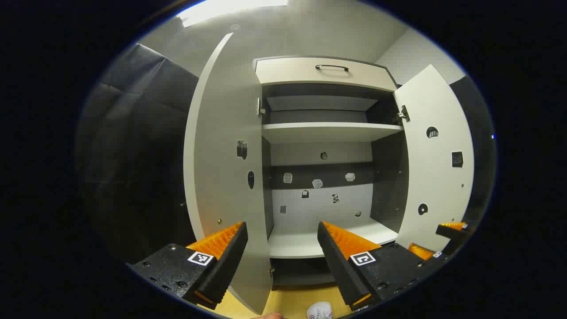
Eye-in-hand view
### Please report the distance between the lens and pixel [381, 162]. (Unit: centimetres)
49.7 centimeters.

### So which is further, pixel [238, 112] or the tall white shoe cabinet @ [330, 73]?
The tall white shoe cabinet @ [330, 73].

### What's the distance from my viewpoint to pixel [250, 216], in centimetres?
23.8 centimeters.

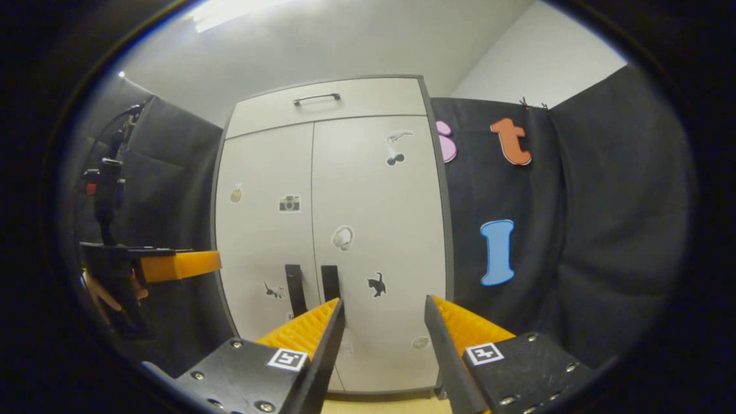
### Please report the distance between the lens and the black-and-white square marker @ [286, 359]. (Unit: centimetres)
6.0 centimeters.

### So which is further, the black cat @ [376, 284] or pixel [517, 97]?
Pixel [517, 97].

### What's the distance from my viewpoint to pixel [347, 95], in centimetres?
42.6 centimeters.

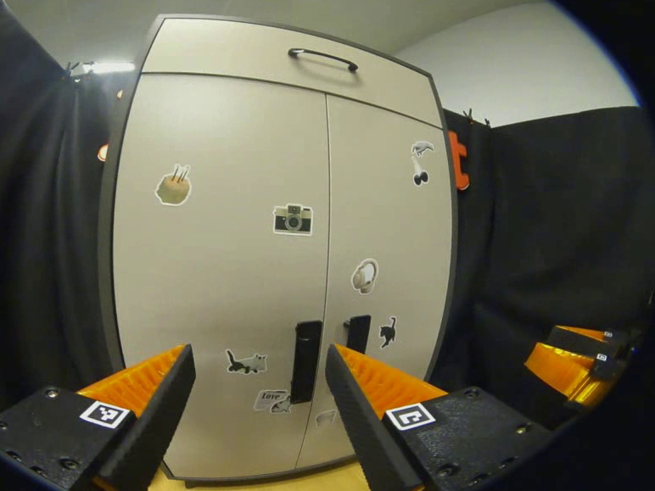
### Please report the distance between the lens and pixel [211, 50]. (Unit: centimetres)
25.0 centimeters.

### So which is further, pixel [413, 265] or pixel [279, 108]?
Pixel [413, 265].

### What's the distance from my viewpoint to the shoe cabinet @ [230, 259], in centimetres?
28.0 centimeters.

